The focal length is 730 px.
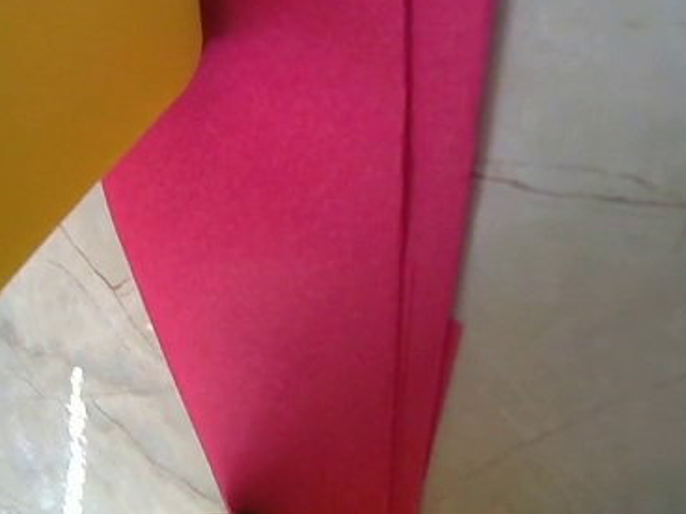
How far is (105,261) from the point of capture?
0.291 feet

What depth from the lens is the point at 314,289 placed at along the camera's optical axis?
0.070 metres

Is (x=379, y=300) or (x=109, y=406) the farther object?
(x=109, y=406)

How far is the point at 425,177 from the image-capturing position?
0.197ft

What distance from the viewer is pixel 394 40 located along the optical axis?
0.186 ft

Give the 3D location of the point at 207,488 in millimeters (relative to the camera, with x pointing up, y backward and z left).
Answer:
(-31, -94, 18)

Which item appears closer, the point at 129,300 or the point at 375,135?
the point at 375,135

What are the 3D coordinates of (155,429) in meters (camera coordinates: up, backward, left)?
(-0.023, -0.096, 0.025)

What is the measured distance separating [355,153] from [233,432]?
39mm

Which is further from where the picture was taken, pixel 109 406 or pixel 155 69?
pixel 109 406

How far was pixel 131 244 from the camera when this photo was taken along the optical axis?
83 mm

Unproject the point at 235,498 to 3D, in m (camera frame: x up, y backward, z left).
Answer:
(-0.030, -0.088, 0.013)

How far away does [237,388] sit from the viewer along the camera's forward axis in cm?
8.1

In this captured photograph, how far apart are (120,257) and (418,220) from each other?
4.1cm

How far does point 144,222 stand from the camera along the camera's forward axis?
0.261ft

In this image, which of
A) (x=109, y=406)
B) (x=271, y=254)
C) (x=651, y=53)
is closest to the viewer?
(x=651, y=53)

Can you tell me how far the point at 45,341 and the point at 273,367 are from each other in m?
0.045

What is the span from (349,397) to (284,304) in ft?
0.037

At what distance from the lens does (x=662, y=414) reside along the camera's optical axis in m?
0.058

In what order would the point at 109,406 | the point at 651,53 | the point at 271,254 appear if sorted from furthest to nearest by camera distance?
the point at 109,406, the point at 271,254, the point at 651,53

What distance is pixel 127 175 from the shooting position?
0.255ft

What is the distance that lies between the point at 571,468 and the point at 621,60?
33 mm

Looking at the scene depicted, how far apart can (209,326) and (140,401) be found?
0.023 meters
